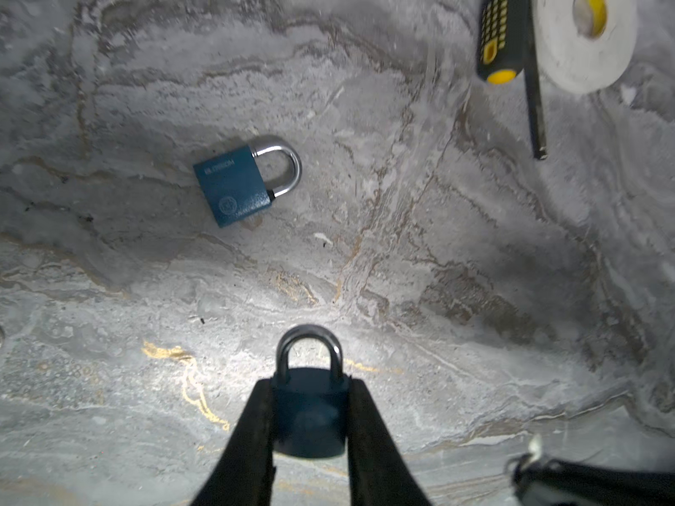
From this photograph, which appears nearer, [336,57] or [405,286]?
[336,57]

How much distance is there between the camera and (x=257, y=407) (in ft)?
0.256

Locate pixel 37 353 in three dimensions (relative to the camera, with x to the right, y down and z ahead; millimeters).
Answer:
(-166, 52, 145)

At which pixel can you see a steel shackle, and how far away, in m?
(336, 361), 0.091 m

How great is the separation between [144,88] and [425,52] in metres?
0.196

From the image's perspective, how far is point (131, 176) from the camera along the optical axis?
0.502 feet

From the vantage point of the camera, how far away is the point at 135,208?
0.155m

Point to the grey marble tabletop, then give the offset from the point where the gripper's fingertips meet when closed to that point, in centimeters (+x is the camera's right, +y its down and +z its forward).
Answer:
[440, 306], offset (9.0, -0.7, 13.8)

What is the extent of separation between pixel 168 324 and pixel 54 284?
6.3 cm

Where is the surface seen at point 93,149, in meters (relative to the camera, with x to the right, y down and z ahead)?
(-0.138, -0.054, 0.145)

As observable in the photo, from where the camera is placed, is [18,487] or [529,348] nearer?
[18,487]

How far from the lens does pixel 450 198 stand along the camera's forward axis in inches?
9.08

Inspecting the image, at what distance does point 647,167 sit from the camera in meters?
0.308

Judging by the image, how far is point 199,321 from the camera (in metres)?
0.173

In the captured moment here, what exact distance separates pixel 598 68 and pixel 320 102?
0.258 m

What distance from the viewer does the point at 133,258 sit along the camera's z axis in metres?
0.157

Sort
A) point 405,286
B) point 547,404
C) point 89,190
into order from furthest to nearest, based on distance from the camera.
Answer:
1. point 547,404
2. point 405,286
3. point 89,190

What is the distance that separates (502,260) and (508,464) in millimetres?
167

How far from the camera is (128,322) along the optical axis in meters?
0.159
